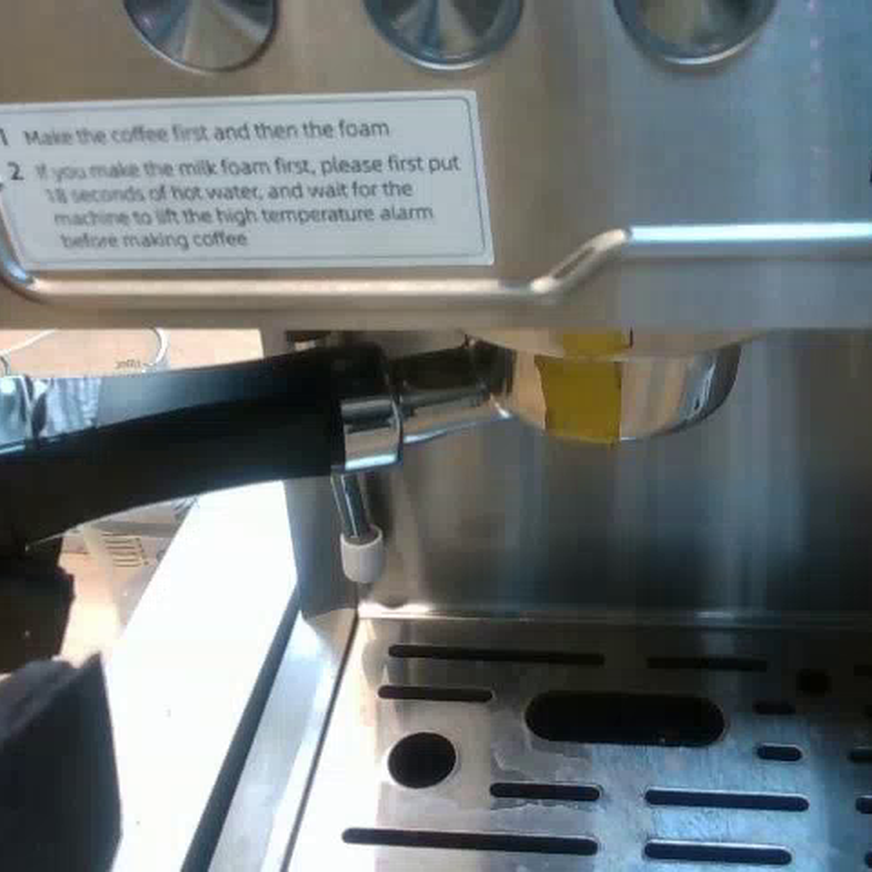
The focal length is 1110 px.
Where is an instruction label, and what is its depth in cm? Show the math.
Location: (229, 182)
Endpoints: (226, 98), (231, 271)
Apparent span = sqrt((231 - 226)^2 + (271 - 98)^2) = 173 px
Real span ≈ 2.5 cm
Depth = focal length * real span / apparent span = 1110 * 2.5 / 173 = 16.0 cm
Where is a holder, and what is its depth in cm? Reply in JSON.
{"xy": [620, 391], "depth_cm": 20.7}
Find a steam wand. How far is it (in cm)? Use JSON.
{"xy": [356, 527], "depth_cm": 32.8}
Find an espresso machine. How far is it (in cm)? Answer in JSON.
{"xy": [756, 237], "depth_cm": 15.1}
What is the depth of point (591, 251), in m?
0.154
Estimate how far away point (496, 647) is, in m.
0.341
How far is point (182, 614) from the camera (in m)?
0.366
